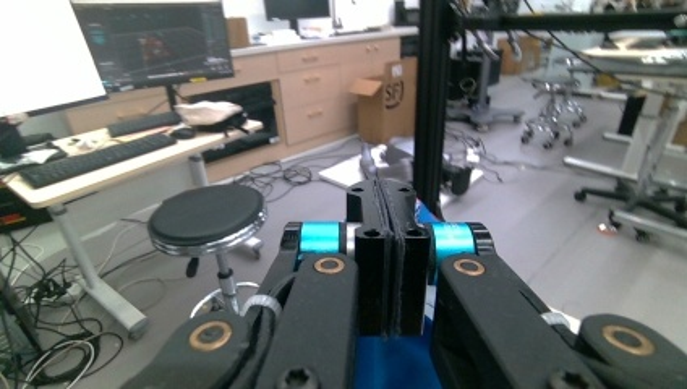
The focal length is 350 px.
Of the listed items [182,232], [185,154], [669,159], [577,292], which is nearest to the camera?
[182,232]

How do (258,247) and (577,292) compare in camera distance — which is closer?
(577,292)

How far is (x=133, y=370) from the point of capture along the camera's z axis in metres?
1.17

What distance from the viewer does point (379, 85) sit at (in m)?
2.66

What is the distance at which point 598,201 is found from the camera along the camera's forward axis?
1.98 m

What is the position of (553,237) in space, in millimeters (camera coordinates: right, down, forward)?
(1017, 209, 1699)

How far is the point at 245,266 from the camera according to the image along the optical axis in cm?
161.3

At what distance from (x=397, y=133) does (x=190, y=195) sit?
216.1 cm

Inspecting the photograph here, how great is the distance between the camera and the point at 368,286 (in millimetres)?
86

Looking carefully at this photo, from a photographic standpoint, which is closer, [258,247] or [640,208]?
[258,247]

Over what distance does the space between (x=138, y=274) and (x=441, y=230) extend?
72.76 inches

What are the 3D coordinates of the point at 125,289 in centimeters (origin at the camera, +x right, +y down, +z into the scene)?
(-95.7, 41.6, 153.2)

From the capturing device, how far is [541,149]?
2695 millimetres

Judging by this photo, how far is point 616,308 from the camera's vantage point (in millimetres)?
1296

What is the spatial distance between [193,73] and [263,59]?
1.02 metres

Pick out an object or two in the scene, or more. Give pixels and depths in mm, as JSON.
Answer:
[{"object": "round stool", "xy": [206, 218], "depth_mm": 938}]

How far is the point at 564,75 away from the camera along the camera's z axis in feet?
9.93

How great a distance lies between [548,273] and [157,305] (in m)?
1.64
